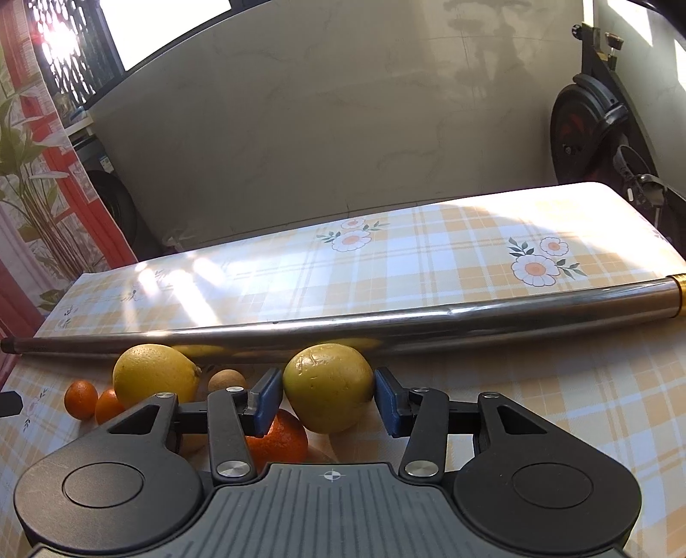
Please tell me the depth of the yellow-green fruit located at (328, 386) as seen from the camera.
The yellow-green fruit located at (328, 386) lies at roughly 12.4 cm from the camera.

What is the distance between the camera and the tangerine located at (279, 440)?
The z-distance from the camera to the tangerine located at (279, 440) is 13.7 cm.

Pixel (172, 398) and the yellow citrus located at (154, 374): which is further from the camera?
Of pixel (172, 398) and the yellow citrus located at (154, 374), the one with the larger depth is the yellow citrus located at (154, 374).

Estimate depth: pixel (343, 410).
The camera depth at pixel (343, 410) is 12.4 cm.

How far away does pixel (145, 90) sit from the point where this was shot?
Pixel (145, 90) lies at roughly 105.2 cm from the camera.

